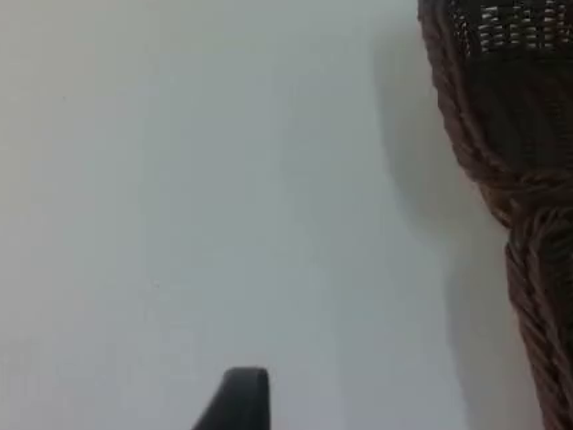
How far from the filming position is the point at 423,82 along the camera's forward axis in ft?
1.861

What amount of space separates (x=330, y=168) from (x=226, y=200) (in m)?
0.069

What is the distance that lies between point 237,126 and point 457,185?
0.485 ft

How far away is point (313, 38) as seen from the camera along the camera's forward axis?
59.8cm

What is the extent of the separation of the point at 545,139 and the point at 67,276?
0.299 meters

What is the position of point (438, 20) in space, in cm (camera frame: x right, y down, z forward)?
(9.3, -11.9, 50.1)

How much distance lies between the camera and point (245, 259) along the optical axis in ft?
1.558

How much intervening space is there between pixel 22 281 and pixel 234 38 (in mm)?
240

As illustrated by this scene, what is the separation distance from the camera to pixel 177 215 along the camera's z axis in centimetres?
49.6

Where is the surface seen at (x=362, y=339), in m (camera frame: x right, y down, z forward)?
(0.041, 0.067, 0.441)

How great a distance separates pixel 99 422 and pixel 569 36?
1.263 ft

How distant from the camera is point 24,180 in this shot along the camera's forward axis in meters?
0.515

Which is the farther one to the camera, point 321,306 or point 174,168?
point 174,168

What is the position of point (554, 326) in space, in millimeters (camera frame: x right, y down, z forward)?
(122, 50, 376)

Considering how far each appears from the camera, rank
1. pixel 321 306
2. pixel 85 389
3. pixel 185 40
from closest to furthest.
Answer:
pixel 85 389 → pixel 321 306 → pixel 185 40

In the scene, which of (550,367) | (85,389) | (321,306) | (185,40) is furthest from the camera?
(185,40)

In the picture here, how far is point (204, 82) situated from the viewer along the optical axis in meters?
0.569

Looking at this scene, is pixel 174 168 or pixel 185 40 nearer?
pixel 174 168

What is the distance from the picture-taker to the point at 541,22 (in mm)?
545

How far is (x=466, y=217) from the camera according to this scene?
492 mm

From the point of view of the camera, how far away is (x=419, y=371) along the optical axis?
16.89 inches

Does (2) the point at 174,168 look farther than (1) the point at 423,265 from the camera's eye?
Yes

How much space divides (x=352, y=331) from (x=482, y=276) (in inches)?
3.27
